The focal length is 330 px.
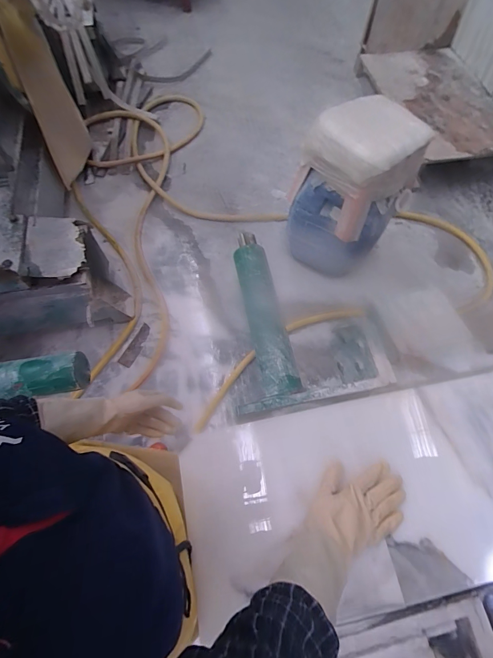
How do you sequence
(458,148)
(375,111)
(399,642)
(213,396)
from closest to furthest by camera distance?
1. (399,642)
2. (375,111)
3. (213,396)
4. (458,148)

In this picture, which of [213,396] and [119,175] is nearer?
[213,396]

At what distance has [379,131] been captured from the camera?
1.040 m

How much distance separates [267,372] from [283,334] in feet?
0.317

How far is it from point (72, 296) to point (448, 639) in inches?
52.53

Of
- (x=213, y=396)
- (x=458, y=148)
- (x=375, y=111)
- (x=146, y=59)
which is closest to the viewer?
(x=375, y=111)

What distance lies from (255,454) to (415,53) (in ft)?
8.181

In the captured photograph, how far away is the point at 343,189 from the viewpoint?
1.136 m

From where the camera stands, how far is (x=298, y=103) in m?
1.974

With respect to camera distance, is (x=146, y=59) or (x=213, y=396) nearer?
(x=213, y=396)

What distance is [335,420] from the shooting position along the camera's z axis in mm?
596

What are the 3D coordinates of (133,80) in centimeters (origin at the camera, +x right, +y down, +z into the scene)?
(-68.1, -149.1, 198.1)

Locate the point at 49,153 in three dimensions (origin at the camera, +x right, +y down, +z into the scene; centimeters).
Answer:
(-89.2, -79.6, 149.5)

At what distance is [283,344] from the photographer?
754mm

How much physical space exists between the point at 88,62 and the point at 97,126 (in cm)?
31.1

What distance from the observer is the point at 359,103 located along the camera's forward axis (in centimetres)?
112.3

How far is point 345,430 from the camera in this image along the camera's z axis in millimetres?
590

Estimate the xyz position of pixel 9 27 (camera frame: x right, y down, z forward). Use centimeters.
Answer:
(-78.9, -100.6, 109.8)

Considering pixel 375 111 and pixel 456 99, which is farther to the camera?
pixel 456 99

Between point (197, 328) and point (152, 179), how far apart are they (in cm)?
87.9

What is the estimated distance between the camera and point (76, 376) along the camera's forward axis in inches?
27.51

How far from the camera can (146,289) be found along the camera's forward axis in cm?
153.1

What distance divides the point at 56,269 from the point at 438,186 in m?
1.904
